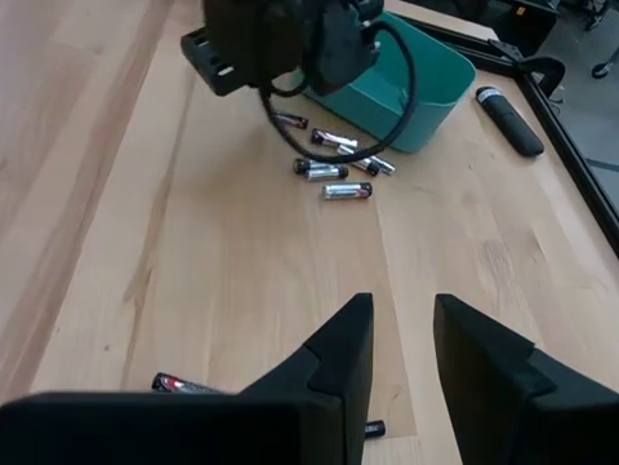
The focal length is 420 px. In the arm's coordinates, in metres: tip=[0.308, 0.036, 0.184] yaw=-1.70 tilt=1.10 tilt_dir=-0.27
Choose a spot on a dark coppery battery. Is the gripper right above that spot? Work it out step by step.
Dark coppery battery: pixel (344, 191)
Spot straight below the gripper: below the picture
Offset right in the picture: about 0.017 m
Offset up in the picture: about 0.238 m
Picture right, in the arm's axes = (cos(yaw), sin(yaw)) = (cos(-1.70), sin(-1.70)) = (-0.129, -0.992)
Picture up, in the arm's axes = (-sin(yaw), cos(yaw)) = (0.992, -0.129)
Move = offset right * picture right + offset up * picture up = 0.017 * (-0.129, -0.992) + 0.238 * (0.992, -0.129) = (0.234, -0.048) m
Target = tip + move = (0.308, 0.036) + (0.234, -0.048) = (0.542, -0.012) m
Length of the move = sqrt(0.234^2 + (-0.048)^2) = 0.239 m
Lined up (within 0.02 m)? 0.239 >= 0.02, so no
